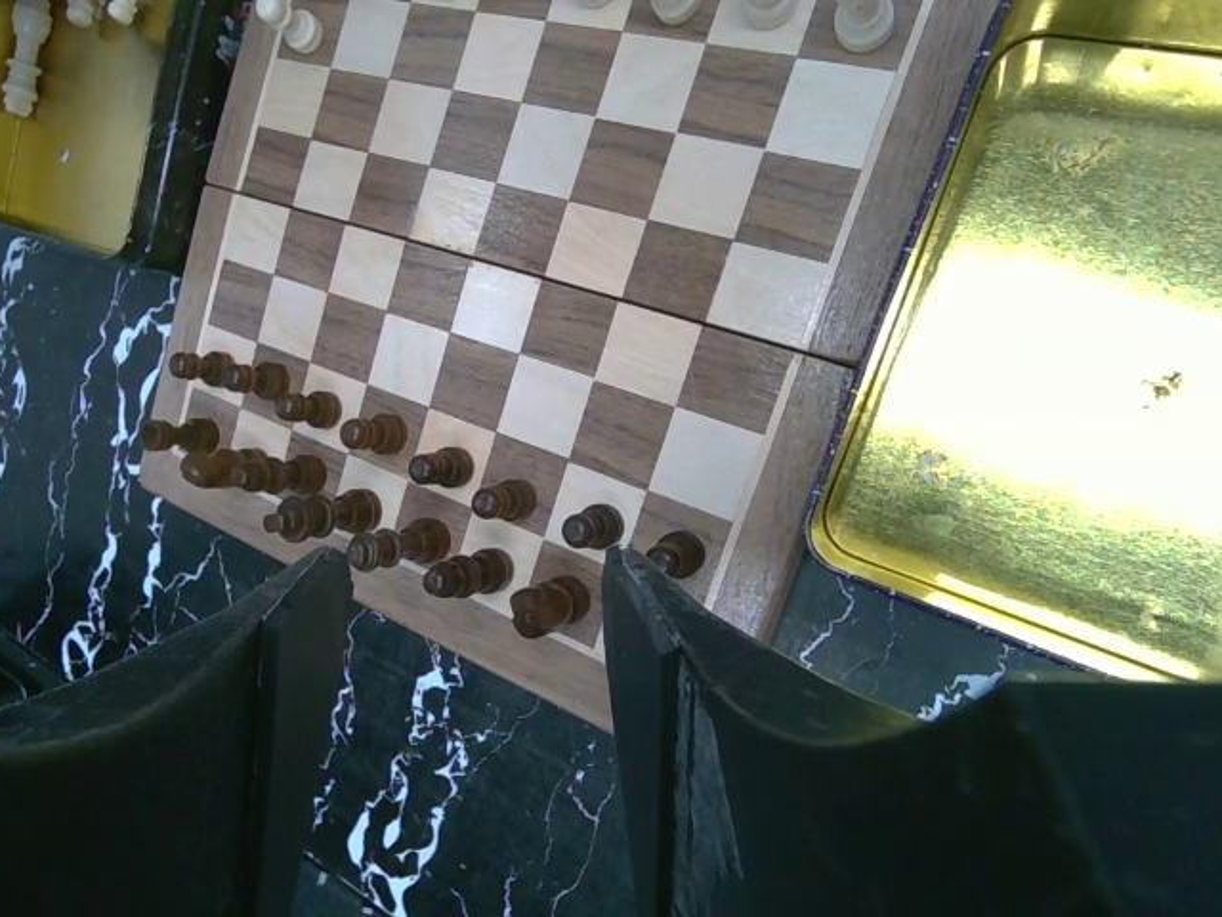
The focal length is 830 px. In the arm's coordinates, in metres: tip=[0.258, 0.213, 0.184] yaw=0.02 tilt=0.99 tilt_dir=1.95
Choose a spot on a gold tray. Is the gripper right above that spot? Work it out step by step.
Gold tray: at (1070, 495)
Spot straight below the gripper: (683, 530)
Gap right in the image ~ 0.112 m
Gap up in the image ~ 0.011 m
Image right, in the arm's axes = (cos(yaw), sin(yaw)) = (cos(0.02), sin(0.02)) = (1.000, 0.020)
Image up, in the arm's axes = (-sin(yaw), cos(yaw)) = (-0.020, 1.000)
Move = gap right * image right + gap up * image up = 0.112 * (1.000, 0.020) + 0.011 * (-0.020, 1.000) = (0.112, 0.013) m
Goal = tip + move = (0.258, 0.213) + (0.112, 0.013) = (0.370, 0.226) m
Distance to move = sqrt(0.112**2 + 0.013**2) = 0.113 m
Lined up (within 0.02 m)? 0.113 >= 0.02, so no
